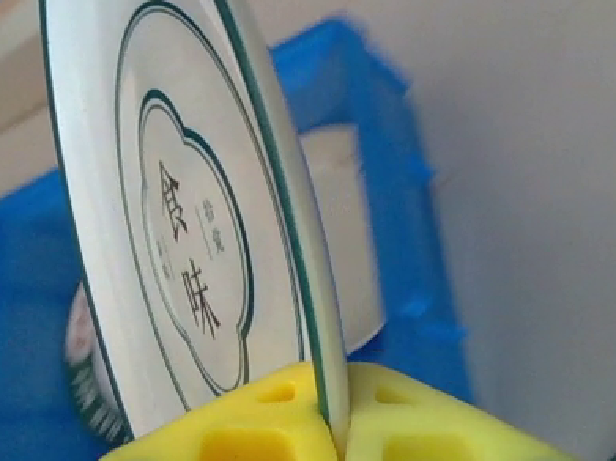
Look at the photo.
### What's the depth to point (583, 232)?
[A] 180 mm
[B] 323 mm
[B]

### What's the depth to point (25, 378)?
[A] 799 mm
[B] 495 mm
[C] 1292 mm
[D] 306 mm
[B]

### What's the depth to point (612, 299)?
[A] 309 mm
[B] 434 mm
[A]

